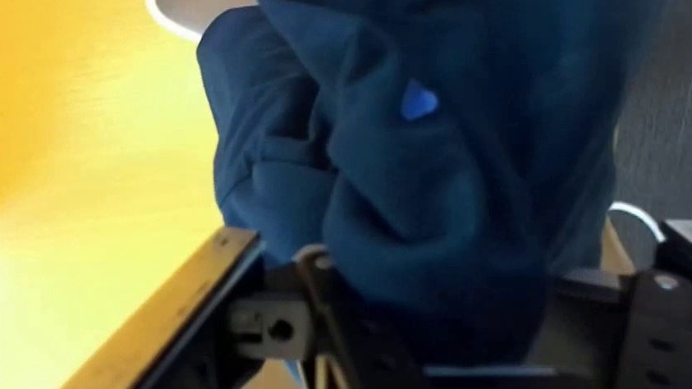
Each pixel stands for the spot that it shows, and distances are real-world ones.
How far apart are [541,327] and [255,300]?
0.055 m

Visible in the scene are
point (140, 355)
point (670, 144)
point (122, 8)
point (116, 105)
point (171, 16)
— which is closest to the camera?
point (140, 355)

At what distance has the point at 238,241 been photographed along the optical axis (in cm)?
13.0

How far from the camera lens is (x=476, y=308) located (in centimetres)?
11.7

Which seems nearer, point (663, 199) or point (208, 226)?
point (208, 226)

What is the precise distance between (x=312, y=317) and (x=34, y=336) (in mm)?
1021

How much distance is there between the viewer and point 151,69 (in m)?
0.620

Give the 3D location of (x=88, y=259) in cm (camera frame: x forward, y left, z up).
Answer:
(82.6, 36.5, -9.3)

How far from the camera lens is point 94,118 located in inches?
26.09

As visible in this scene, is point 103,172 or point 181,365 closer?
point 181,365

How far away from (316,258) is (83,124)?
621mm

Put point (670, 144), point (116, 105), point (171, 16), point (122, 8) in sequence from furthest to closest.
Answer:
point (670, 144), point (116, 105), point (122, 8), point (171, 16)

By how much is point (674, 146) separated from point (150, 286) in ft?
3.811

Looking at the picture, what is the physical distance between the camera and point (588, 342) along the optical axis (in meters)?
0.101

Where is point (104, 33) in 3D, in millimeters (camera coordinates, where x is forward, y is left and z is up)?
(594, 248, 166)

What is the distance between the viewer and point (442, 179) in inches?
4.84

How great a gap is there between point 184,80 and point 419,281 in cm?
56.2

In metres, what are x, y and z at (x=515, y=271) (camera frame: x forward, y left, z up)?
(0.120, -0.032, -0.015)

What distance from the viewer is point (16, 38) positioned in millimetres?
600

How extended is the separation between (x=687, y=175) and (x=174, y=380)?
156.7 cm

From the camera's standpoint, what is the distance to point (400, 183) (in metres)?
0.122

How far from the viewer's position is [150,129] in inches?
26.47

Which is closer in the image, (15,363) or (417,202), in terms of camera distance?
(417,202)
